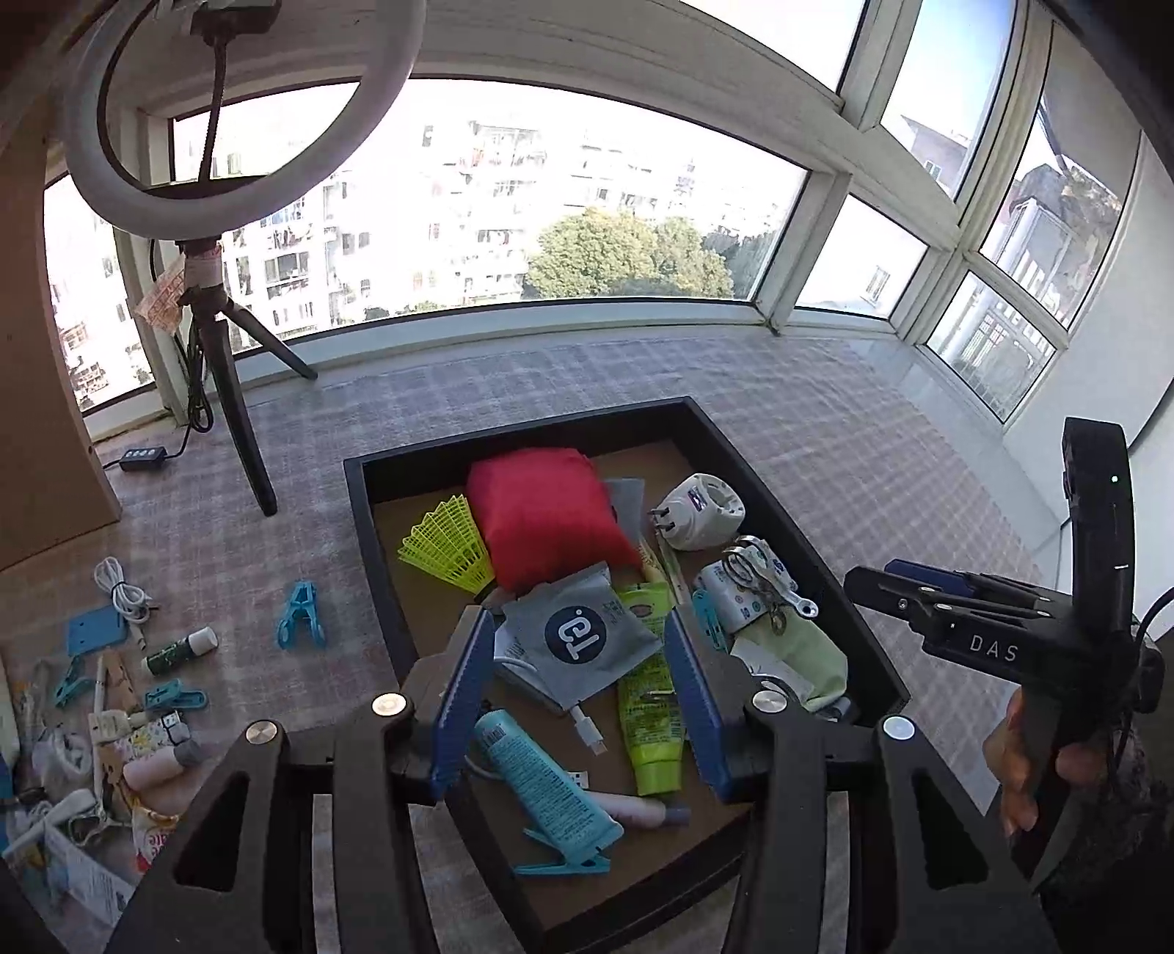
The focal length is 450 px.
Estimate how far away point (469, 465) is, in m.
0.35
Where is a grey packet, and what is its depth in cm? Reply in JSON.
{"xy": [579, 635], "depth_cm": 26.8}
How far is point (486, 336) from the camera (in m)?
0.50
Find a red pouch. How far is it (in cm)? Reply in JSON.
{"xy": [547, 514], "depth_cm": 30.2}
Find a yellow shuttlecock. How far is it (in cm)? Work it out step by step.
Location: (447, 543)
Opposite edges: (417, 521), (489, 556)
Size in the image = √((489 - 417)² + (556 - 521)²) = 80 px
Actual size ≈ 5.2 cm
Depth = focal length · actual size / size in the image = 450 · 5.2 / 80 = 29.2 cm
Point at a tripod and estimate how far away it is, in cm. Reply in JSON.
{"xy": [227, 410], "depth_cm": 26.1}
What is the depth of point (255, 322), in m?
0.29
